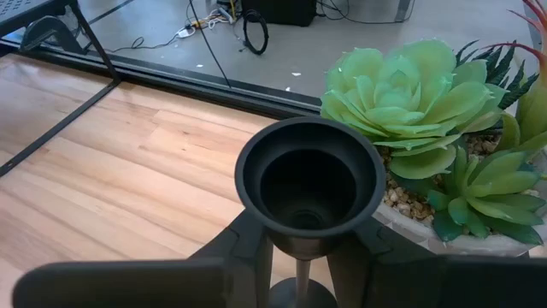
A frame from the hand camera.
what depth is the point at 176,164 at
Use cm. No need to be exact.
33cm
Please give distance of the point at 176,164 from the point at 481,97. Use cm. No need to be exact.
30cm
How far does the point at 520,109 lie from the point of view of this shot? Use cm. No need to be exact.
15cm
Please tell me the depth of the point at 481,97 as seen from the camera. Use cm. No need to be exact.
13cm
